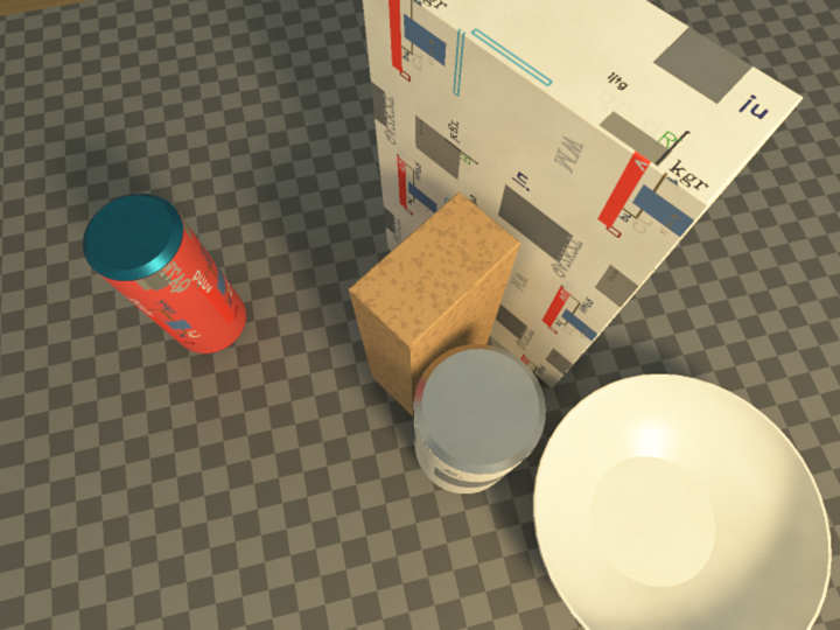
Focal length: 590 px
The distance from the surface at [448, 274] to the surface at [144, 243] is 6 inches.
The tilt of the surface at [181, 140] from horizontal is 0°.
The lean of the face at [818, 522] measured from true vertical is 6°.
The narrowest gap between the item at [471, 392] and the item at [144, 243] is 6 inches.
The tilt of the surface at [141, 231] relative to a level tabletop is 0°.
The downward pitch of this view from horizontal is 69°.
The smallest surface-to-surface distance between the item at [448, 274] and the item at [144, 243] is 4 inches.
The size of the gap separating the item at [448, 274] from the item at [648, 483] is 3 inches.
